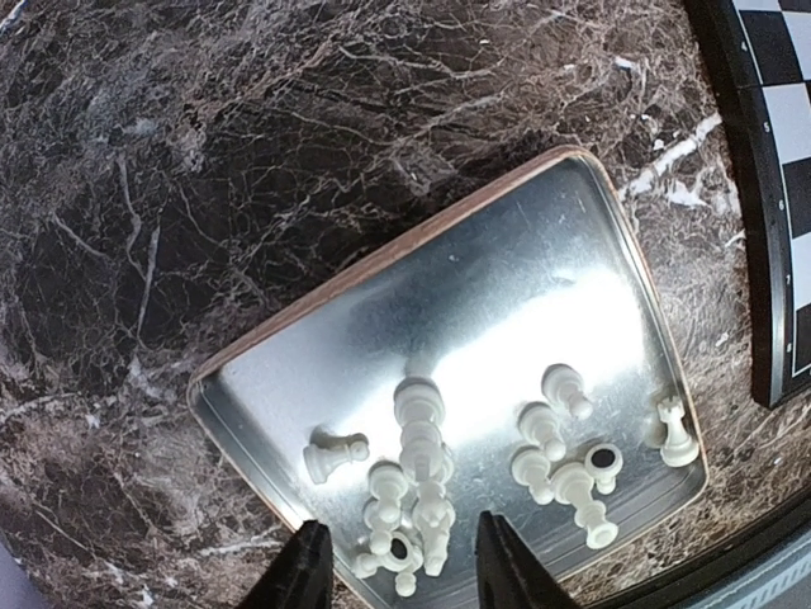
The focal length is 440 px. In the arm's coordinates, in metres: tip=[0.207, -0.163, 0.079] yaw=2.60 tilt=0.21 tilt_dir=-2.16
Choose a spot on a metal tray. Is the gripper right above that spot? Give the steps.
Metal tray: at (507, 292)
Where the gripper would land: (401, 415)
Error right in the image ≈ 0.037 m
Error up in the image ≈ 0.045 m
Image right, in the arm's axes = (cos(yaw), sin(yaw)) = (cos(2.60), sin(2.60)) = (-0.857, 0.516)
Image up, in the arm's axes = (-sin(yaw), cos(yaw)) = (-0.516, -0.857)
Move = error right × image right + error up × image up = 0.037 × (-0.857, 0.516) + 0.045 × (-0.516, -0.857) = (-0.055, -0.019) m
Goal = tip + move = (0.207, -0.163) + (-0.055, -0.019) = (0.152, -0.182) m
Length of the move = √((-0.055)² + (-0.019)²) = 0.058 m
Lined up (within 0.02 m)? 0.058 ≥ 0.02, so no
